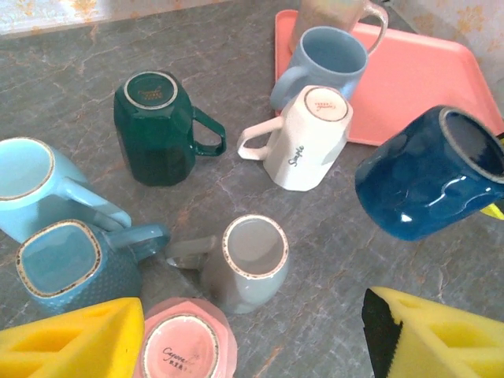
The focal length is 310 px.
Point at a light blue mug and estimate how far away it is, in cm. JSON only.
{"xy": [74, 265], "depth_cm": 21.0}
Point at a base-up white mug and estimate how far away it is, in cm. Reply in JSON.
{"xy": [310, 130], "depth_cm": 30.3}
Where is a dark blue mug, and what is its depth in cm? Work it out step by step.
Pixel: (436, 172)
Opposite edges: (406, 128), (456, 221)
Size in the image = √((456 - 406)² + (221 - 128)²) = 106 px
Real size ≈ 8.1 cm
Depth = focal length · real size / size in the image = 310 · 8.1 / 106 = 23.7 cm
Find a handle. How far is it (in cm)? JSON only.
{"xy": [250, 153], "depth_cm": 38.3}
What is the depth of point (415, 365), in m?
0.065
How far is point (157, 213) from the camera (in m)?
0.345
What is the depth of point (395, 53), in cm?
55.1
